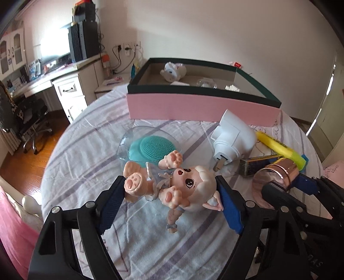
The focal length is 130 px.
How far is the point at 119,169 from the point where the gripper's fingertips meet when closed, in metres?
0.057

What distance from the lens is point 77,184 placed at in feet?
0.398

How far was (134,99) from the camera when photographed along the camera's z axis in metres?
0.187

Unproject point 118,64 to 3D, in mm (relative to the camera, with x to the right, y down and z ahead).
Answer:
(-503, -785, 1103)

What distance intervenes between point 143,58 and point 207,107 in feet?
4.037

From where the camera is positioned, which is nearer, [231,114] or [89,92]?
[231,114]

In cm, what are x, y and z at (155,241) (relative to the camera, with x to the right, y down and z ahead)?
(-1.1, 8.6, 9.0)

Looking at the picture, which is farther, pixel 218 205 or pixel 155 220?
pixel 155 220

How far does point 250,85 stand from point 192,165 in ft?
0.938

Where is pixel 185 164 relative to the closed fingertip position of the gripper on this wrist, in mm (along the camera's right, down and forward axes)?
(20, -9, 21)

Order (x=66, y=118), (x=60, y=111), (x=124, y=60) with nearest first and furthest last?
(x=124, y=60) < (x=66, y=118) < (x=60, y=111)

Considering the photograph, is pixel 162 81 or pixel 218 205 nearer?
pixel 218 205

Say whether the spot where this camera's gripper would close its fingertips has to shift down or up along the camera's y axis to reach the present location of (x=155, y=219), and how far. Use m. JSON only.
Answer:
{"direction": "down", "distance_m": 0.035}

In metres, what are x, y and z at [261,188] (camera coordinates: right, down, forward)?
(0.094, 0.047, 0.106)

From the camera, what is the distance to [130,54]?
1.049 metres

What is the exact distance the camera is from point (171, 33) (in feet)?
3.058

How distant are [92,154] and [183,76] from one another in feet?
0.950

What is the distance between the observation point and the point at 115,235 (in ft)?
0.294

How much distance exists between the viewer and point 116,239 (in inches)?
3.44

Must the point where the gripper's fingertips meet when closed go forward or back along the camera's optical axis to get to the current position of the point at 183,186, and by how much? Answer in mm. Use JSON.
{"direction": "back", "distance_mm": 43}

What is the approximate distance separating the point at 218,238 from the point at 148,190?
0.081 metres

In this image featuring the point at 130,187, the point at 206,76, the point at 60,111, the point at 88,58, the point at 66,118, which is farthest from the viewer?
the point at 60,111

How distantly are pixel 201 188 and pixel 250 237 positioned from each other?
50 millimetres

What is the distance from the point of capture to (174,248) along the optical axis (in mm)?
86

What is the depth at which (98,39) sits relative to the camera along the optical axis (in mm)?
836

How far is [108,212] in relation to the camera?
69 mm

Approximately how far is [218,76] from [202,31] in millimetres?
1019
